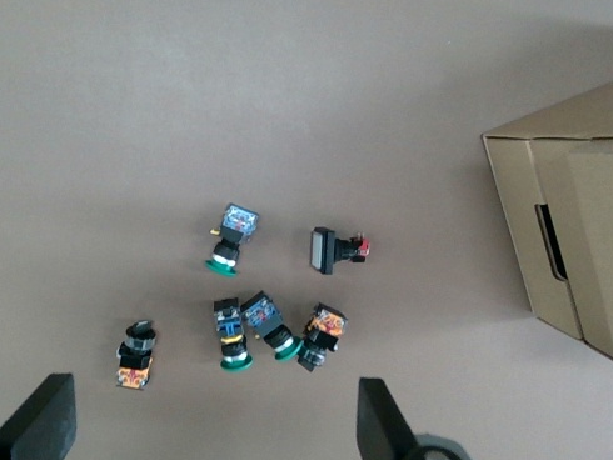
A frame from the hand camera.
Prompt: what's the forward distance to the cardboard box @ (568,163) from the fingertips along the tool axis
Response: approx. 28.0 cm

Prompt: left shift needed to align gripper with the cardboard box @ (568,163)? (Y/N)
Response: N

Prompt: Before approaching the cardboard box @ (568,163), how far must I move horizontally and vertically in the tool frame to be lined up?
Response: 30.0 cm right and 7.2 cm up

